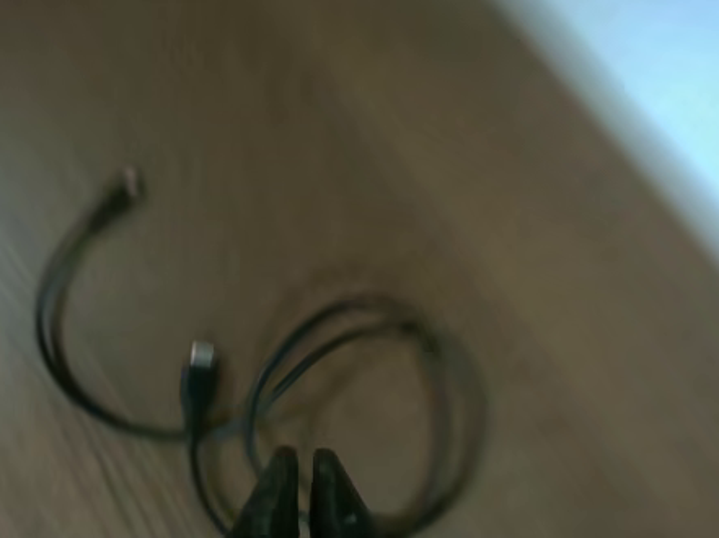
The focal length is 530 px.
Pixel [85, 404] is 0 millimeters above the table.
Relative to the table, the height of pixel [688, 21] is 89 millimeters.
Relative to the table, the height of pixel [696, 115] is 53 millimeters.
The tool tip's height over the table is 241 millimeters.
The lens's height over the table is 341 millimeters.
